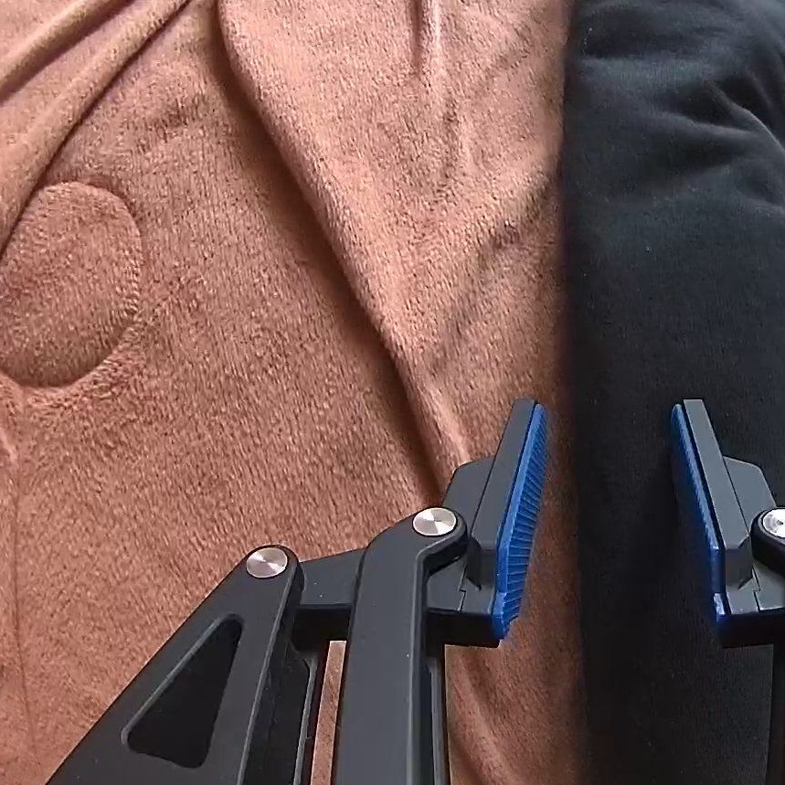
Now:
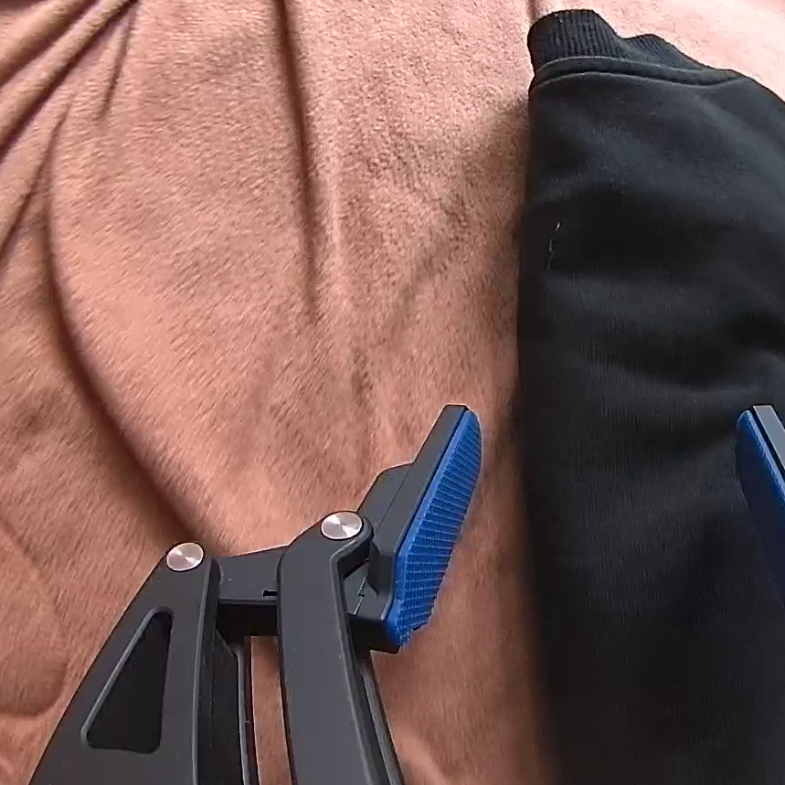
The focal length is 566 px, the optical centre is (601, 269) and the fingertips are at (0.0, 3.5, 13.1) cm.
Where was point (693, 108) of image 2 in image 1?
out of view
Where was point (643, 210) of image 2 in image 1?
[660, 18]
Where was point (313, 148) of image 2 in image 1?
out of view
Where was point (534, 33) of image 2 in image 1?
out of view
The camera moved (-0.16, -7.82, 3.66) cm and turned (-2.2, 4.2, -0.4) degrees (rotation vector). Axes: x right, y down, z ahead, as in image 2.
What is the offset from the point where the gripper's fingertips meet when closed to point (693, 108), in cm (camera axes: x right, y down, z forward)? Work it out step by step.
In image 1: out of view, so can't triangulate
Depth by eye ≈ 15.8 cm
Right of the camera ≈ 2.7 cm
Down from the camera ≈ -4.7 cm
Offset = (right, down, depth) - fingertips = (2.7, -4.7, 15.8) - (0.0, 3.5, 13.1) = (2.7, -8.2, 2.7) cm
If I closed now, would that point be between the fingertips? no
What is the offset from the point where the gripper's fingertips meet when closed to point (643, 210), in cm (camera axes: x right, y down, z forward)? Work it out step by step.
In image 1: (660, 18)
Lens distortion: too large to triangulate
Depth by eye ≈ 14.1 cm
Right of the camera = (x - centre x) * depth / focal length = (643 - 601) * 14.1 / 566 = 1.0 cm
Down from the camera = (y - centre y) * depth / focal length = (210 - 269) * 14.1 / 566 = -1.5 cm
Offset = (right, down, depth) - fingertips = (1.0, -1.5, 14.1) - (0.0, 3.5, 13.1) = (1.0, -5.0, 1.0) cm
If I closed now, would that point be between the fingertips? no
